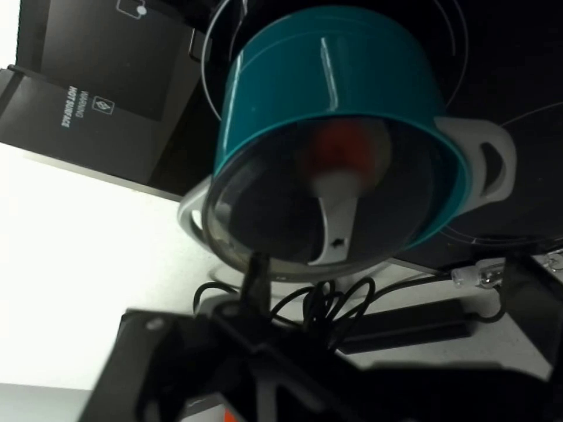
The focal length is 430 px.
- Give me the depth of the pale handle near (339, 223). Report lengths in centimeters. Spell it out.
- eighteen centimetres
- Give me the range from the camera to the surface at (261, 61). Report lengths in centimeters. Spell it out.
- eighteen centimetres
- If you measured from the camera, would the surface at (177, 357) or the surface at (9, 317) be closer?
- the surface at (177, 357)
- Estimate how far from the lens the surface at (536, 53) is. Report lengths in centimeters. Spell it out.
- twenty-two centimetres
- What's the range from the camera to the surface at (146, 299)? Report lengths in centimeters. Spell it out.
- forty-nine centimetres
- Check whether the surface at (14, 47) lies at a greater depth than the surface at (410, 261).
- no
